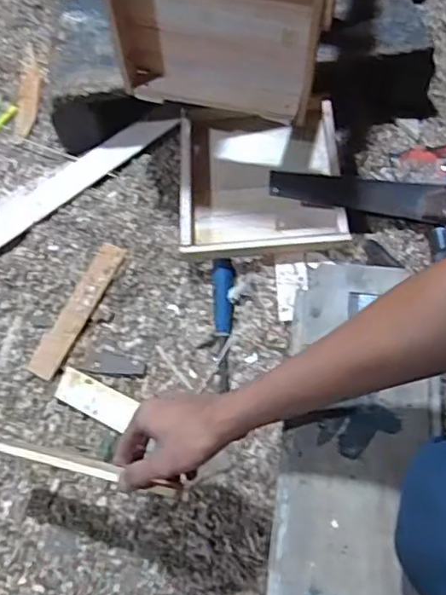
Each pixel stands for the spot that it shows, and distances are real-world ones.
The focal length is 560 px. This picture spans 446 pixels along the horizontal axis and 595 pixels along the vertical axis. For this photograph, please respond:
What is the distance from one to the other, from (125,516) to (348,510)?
260mm

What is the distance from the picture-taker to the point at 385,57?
0.692 meters

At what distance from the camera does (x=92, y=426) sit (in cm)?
65.8

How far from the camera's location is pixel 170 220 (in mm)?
746

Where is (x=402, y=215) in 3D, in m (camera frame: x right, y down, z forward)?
(0.226, -0.107, 0.686)

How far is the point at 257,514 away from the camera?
61.2cm

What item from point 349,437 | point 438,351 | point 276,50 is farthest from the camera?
point 276,50

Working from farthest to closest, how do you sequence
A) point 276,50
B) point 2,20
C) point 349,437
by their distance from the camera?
point 2,20, point 276,50, point 349,437

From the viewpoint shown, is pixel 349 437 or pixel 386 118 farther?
pixel 386 118

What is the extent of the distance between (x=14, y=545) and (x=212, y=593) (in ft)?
0.663

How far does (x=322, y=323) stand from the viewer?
0.524m

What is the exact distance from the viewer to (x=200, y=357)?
68.9 cm

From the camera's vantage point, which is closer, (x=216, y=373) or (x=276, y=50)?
(x=276, y=50)

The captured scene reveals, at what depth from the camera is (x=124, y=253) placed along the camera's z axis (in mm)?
713

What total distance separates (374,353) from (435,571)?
13.2 cm

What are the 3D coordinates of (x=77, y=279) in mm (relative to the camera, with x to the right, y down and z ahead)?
(-177, -28, 700)

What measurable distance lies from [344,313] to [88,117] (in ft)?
1.412

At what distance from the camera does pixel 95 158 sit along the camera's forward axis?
2.467ft

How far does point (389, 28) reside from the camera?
2.304ft

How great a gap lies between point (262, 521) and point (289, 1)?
0.527 metres

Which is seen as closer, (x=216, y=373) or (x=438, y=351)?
(x=438, y=351)

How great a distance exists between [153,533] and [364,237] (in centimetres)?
40.8

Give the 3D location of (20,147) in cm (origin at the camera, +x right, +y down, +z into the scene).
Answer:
(-28.7, -21.9, 78.9)
